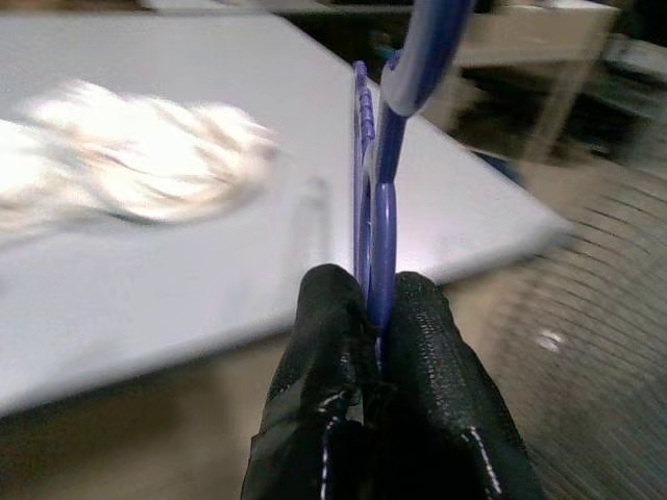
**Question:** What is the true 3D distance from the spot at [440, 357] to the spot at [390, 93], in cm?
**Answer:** Around 4.1 cm

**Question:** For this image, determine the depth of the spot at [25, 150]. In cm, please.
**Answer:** Around 30.0 cm

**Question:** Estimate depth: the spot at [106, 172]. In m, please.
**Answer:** Around 0.302 m

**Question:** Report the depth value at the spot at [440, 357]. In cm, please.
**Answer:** Around 6.4 cm

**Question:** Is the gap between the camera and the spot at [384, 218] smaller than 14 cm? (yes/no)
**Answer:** Yes

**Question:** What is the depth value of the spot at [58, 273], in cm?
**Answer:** Around 24.2 cm

